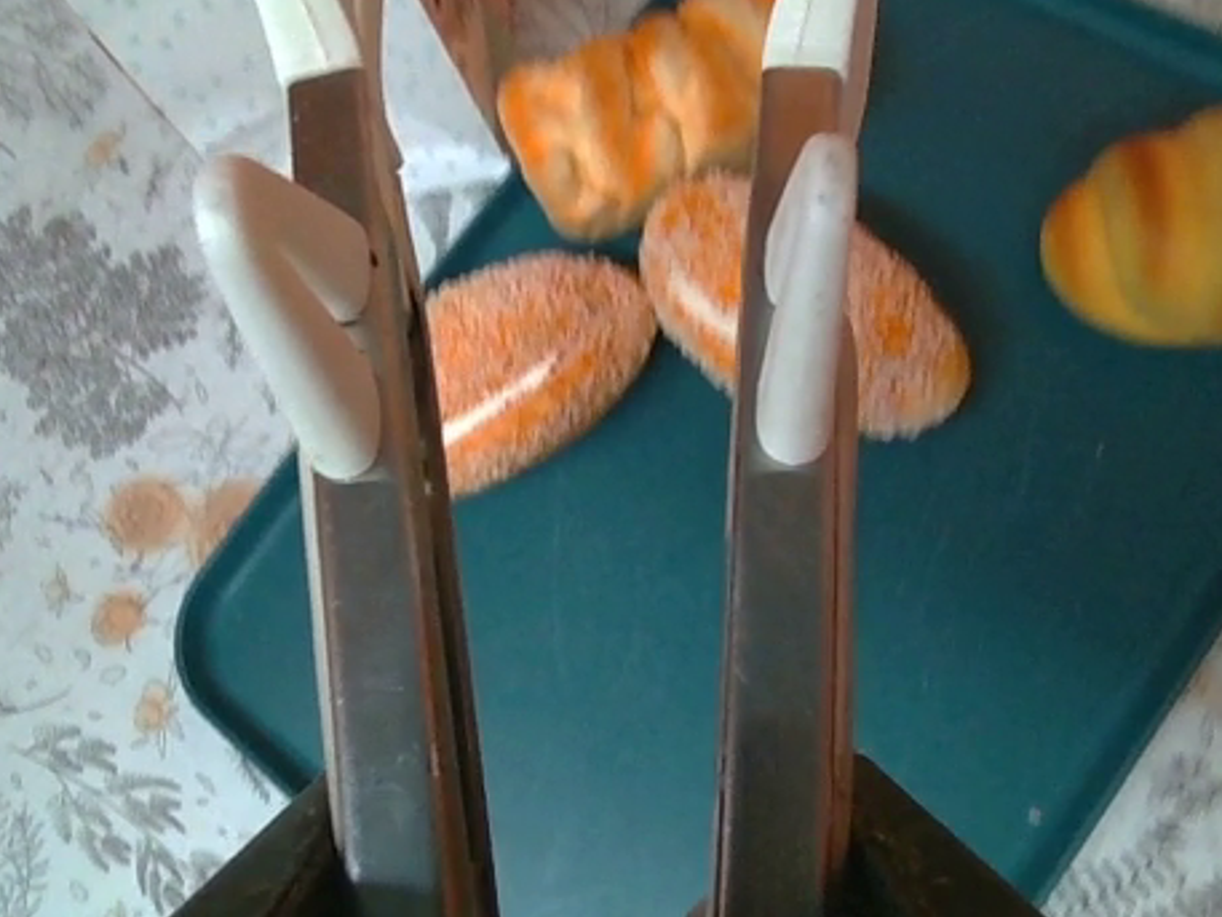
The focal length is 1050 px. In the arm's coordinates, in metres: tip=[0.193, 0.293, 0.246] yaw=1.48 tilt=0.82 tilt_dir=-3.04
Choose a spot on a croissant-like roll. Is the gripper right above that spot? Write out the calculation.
Croissant-like roll: at (640, 108)
Spot straight below the gripper: (747, 813)
Offset right in the picture ≈ -0.017 m
Offset up in the picture ≈ 0.213 m
Picture right, in the arm's axes = (cos(yaw), sin(yaw)) = (cos(1.48), sin(1.48)) = (0.091, 0.996)
Picture up, in the arm's axes = (-sin(yaw), cos(yaw)) = (-0.996, 0.091)
Move = offset right × picture right + offset up × picture up = -0.017 × (0.091, 0.996) + 0.213 × (-0.996, 0.091) = (-0.214, 0.002) m
Goal = tip + move = (0.193, 0.293) + (-0.214, 0.002) = (-0.021, 0.295) m
Distance to move = √((-0.214)² + 0.002²) = 0.214 m
Lined up (within 0.02 m)? 0.214 ≥ 0.02, so no
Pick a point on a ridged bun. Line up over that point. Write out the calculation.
Ridged bun: at (1212, 225)
Spot straight below the gripper: (747, 813)
Offset right in the picture ≈ 0.140 m
Offset up in the picture ≈ 0.152 m
Picture right, in the arm's axes = (cos(yaw), sin(yaw)) = (cos(1.48), sin(1.48)) = (0.091, 0.996)
Picture up, in the arm's axes = (-sin(yaw), cos(yaw)) = (-0.996, 0.091)
Move = offset right × picture right + offset up × picture up = 0.140 × (0.091, 0.996) + 0.152 × (-0.996, 0.091) = (-0.139, 0.153) m
Goal = tip + move = (0.193, 0.293) + (-0.139, 0.153) = (0.054, 0.446) m
Distance to move = √((-0.139)² + 0.153²) = 0.207 m
Lined up before the move (within 0.02 m)? 0.207 ≥ 0.02, so no
